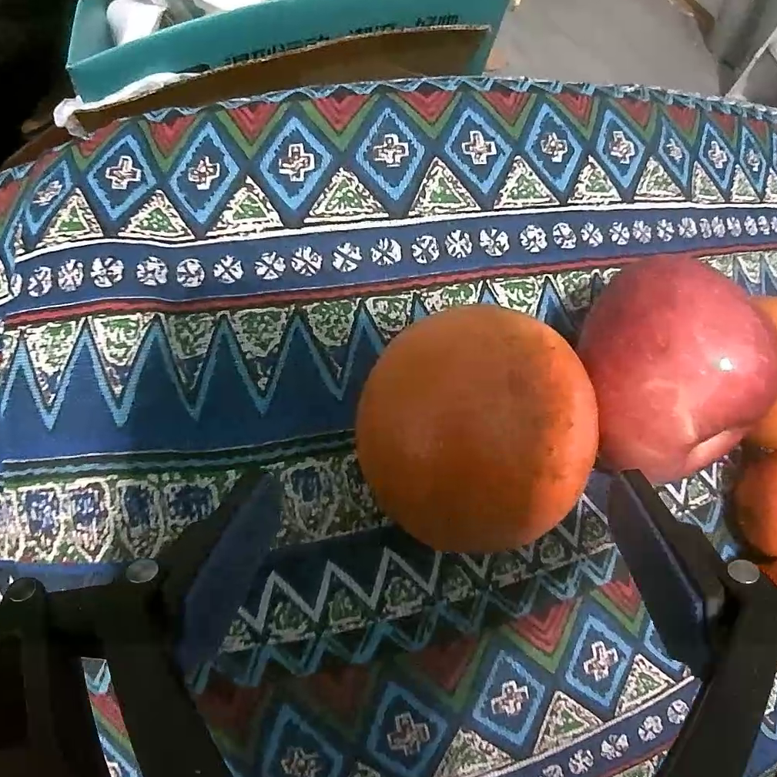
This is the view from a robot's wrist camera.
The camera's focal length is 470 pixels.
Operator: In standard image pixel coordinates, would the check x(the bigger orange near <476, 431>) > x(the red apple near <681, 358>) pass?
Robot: No.
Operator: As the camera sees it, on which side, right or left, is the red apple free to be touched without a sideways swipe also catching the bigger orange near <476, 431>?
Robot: Right.
